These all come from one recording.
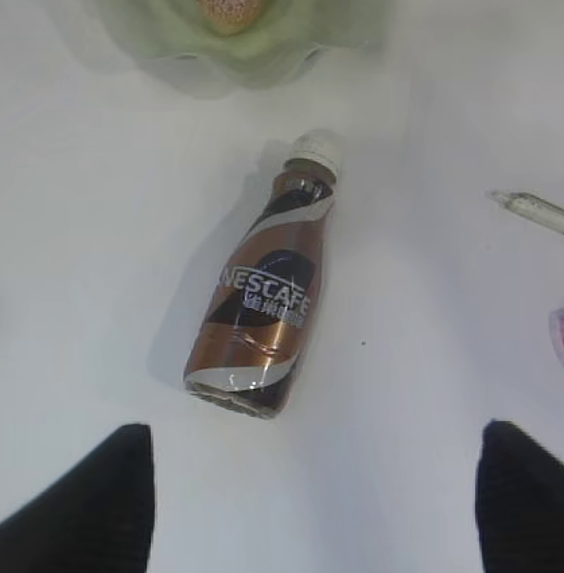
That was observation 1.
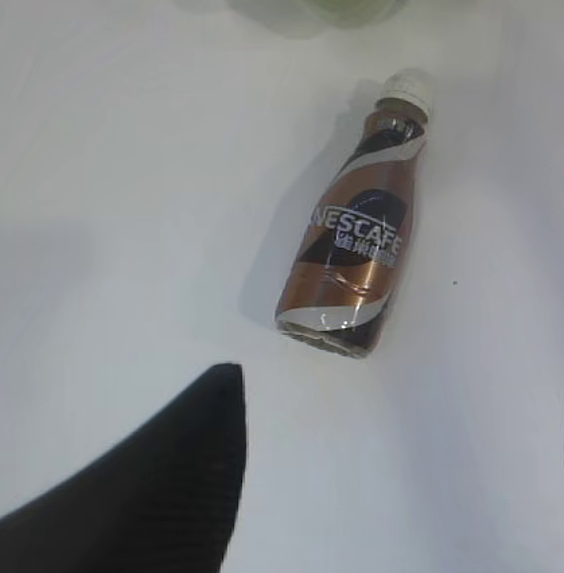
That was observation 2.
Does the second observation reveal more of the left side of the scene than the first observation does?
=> yes
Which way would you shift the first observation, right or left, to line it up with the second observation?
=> right
